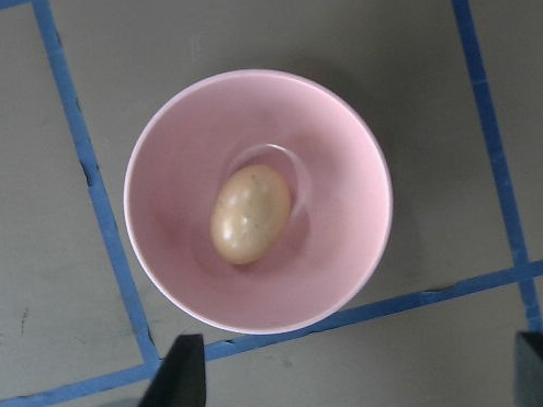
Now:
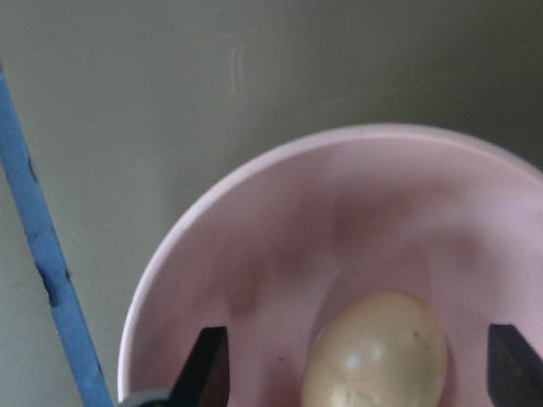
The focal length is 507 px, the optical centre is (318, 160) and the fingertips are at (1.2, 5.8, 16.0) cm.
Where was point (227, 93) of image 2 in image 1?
[191, 61]
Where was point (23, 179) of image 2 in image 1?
[73, 110]
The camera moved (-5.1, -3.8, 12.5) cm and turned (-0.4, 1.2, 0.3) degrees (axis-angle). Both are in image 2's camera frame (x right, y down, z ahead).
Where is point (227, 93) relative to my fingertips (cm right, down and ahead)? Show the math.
Same point in image 1: (191, 61)
Lens distortion: small
With the camera's turn undone = (191, 61) rotated by (0.4, -1.2, -0.3) degrees = (179, 57)
Disparity in x = 179 - 227 = -48 px
Pixels from centre = 179 - 318 = -139 px
Depth = (focal length · move right - pixels from centre · move ahead) / disparity = (507 · (-5.1) - (-139) · 12.5) / (-48) = (-2585.7 - (-1737.5)) / (-48) = -848.2 / (-48) = 17.7 cm
Right of the camera = (x - centre x) · depth / focal length = (227 - 318) · 17.7 / 507 = -3.2 cm
Down from the camera = (y - centre y) · depth / focal length = (93 - 160) · 17.7 / 507 = -2.3 cm
Offset = (right, down, depth) - fingertips = (-3.2, -2.3, 17.7) - (1.2, 5.8, 16.0) = (-4.4, -8.1, 1.7) cm
Would closing now pinch that exact spot? no
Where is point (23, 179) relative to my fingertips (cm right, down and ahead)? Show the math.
Same point in image 1: (73, 110)
Lens distortion: small
With the camera's turn undone = (73, 110) rotated by (0.4, -1.2, -0.3) degrees = (59, 107)
Disparity in y = 107 - 179 = -72 px
Pixels from centre = 107 - 160 = -53 px
Depth = (focal length · move down - pixels from centre · move ahead) / disparity = (507 · (-3.8) - (-53) · 12.5) / (-72) = (-1926.6 - (-662.5)) / (-72) = -1264.1 / (-72) = 17.6 cm
Right of the camera = (x - centre x) · depth / focal length = (23 - 318) · 17.6 / 507 = -10.2 cm
Down from the camera = (y - centre y) · depth / focal length = (179 - 160) · 17.6 / 507 = 0.7 cm
Offset = (right, down, depth) - fingertips = (-10.2, 0.7, 17.6) - (1.2, 5.8, 16.0) = (-11.4, -5.1, 1.6) cm
Would closing now pinch that exact spot? no
